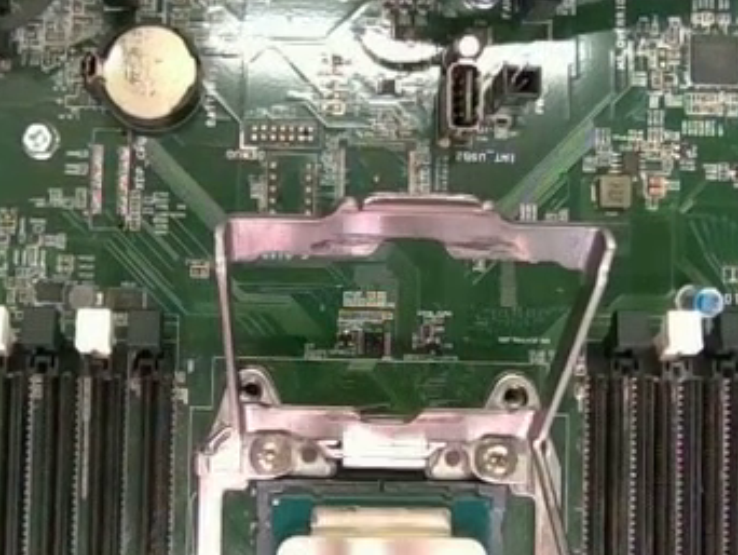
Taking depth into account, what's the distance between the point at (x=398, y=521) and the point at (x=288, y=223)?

0.075 metres.

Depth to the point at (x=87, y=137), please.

0.180 metres.

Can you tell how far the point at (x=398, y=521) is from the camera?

0.174 metres.

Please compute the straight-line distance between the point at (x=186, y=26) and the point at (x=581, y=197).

0.093 metres.

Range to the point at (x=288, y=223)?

0.130 metres.

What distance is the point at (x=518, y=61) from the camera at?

0.188 metres.

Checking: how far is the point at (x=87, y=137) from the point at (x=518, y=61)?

0.095 metres.

